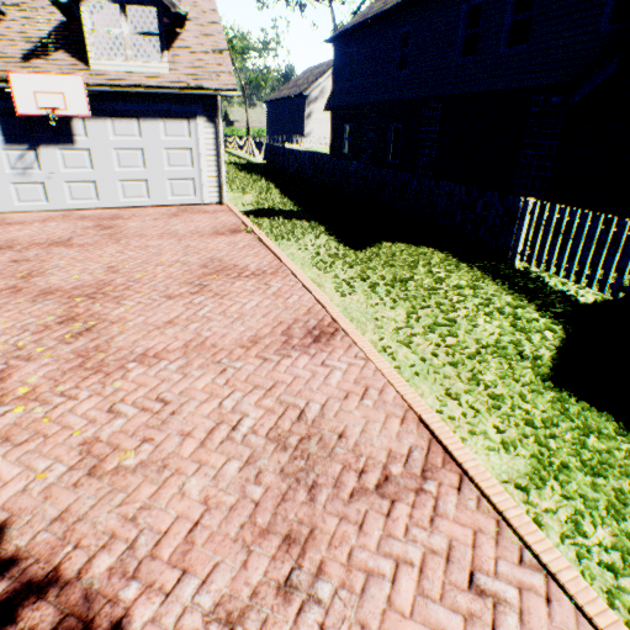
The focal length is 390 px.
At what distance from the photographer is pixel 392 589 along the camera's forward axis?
2.96 meters

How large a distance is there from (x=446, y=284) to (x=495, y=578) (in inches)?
197

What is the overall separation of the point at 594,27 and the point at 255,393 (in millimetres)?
11148

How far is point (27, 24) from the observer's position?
424 inches

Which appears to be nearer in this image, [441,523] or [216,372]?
[441,523]

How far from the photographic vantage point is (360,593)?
9.59 ft

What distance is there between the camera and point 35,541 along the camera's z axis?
3027 millimetres

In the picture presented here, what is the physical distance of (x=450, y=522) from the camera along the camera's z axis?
343 centimetres

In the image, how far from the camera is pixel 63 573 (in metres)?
2.86

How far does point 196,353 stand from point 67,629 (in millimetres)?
3012

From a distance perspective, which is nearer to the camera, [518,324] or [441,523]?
[441,523]

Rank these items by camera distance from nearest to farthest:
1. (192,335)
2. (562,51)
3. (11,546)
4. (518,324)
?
(11,546), (192,335), (518,324), (562,51)

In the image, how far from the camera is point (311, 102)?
151 feet

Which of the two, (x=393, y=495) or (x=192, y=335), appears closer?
(x=393, y=495)

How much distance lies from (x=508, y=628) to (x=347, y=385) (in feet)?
8.24

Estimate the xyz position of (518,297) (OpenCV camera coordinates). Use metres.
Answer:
(3.47, -0.32, 6.89)

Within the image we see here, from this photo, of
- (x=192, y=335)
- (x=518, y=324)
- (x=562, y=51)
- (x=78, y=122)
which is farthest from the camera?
(x=78, y=122)

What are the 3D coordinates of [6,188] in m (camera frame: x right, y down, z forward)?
(-9.02, -3.72, 10.97)

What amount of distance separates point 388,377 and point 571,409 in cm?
206

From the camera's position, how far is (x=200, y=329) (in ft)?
18.8

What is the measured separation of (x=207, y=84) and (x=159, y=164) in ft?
9.36

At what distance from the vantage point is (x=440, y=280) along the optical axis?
7.57 metres

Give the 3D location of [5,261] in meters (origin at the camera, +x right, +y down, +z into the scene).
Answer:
(-6.33, -1.09, 7.76)
